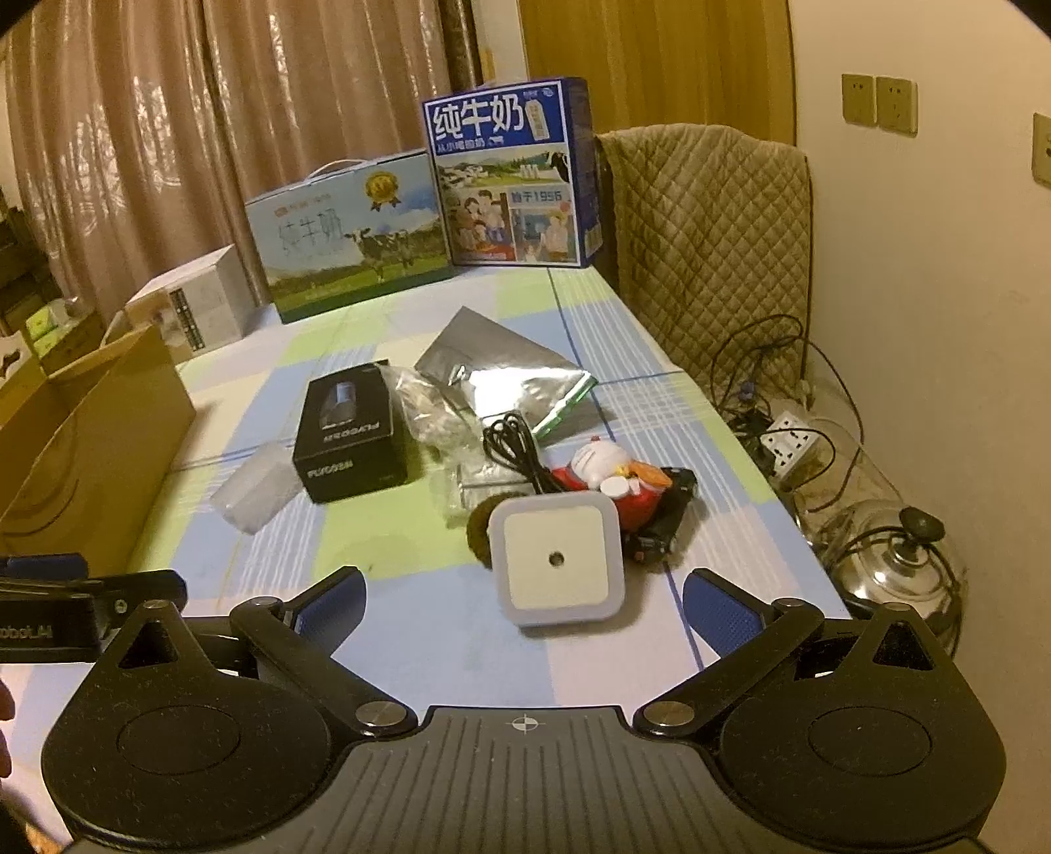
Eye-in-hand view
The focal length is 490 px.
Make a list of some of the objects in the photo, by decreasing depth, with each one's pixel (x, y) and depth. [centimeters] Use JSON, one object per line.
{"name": "white power strip", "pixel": [789, 447], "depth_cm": 68.6}
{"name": "blue milk carton box", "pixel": [359, 231], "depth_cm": 61.7}
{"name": "white box", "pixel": [203, 305], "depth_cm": 60.5}
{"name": "blue milk carton box", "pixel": [515, 165], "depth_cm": 59.3}
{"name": "silver foil bag", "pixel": [486, 368], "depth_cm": 39.0}
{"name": "clear plastic container", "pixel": [267, 481], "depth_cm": 38.5}
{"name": "black box", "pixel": [349, 441], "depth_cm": 33.6}
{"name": "black cable", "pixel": [508, 441], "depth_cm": 30.7}
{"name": "red and white figurine", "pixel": [636, 488], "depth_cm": 26.7}
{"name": "white square box", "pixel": [558, 558], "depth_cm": 24.0}

